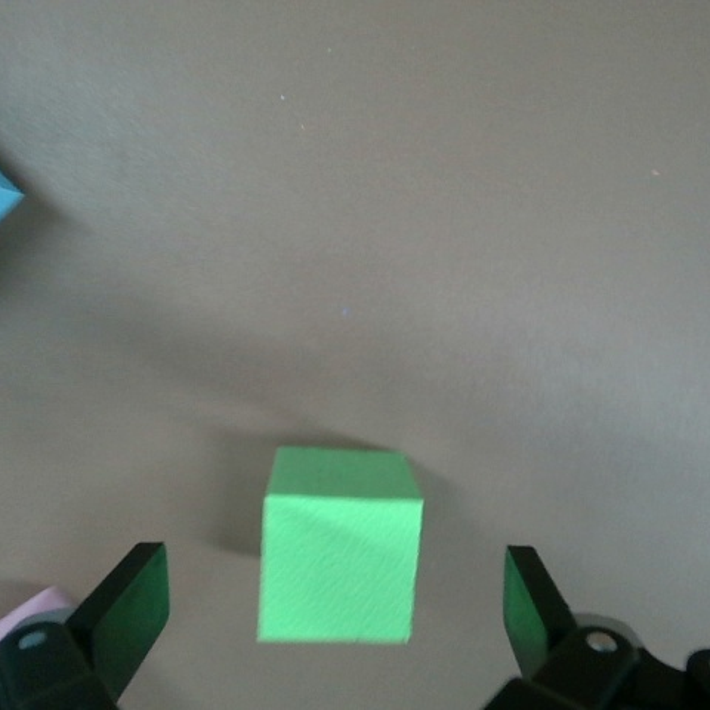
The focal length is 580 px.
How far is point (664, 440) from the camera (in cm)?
29.1
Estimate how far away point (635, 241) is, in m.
0.273
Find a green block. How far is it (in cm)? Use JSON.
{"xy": [340, 543], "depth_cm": 21.8}
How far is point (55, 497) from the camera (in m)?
0.268
